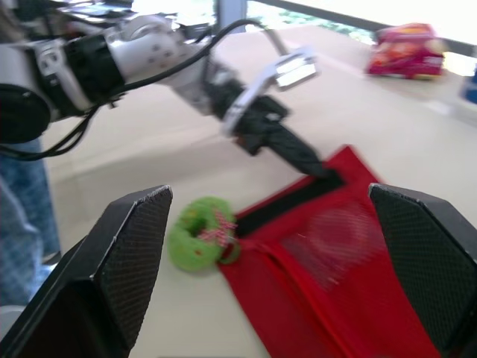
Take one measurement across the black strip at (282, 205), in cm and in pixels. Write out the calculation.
Physical size ≈ 12.3 cm
Opposite edges: (235, 230), (340, 176)
Size in the image = √((340 - 235)² + (230 - 176)²) = 118 px
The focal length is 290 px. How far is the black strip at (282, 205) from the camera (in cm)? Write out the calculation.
Depth = focal length · physical size / size in the image = 290 · 12.3 / 118 = 30.2 cm
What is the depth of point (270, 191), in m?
0.31
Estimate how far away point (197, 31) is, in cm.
30.5
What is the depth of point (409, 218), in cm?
7.8
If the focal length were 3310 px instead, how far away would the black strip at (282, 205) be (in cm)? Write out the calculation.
Depth = focal length · physical size / size in the image = 3310 · 12.3 / 118 = 345.0 cm
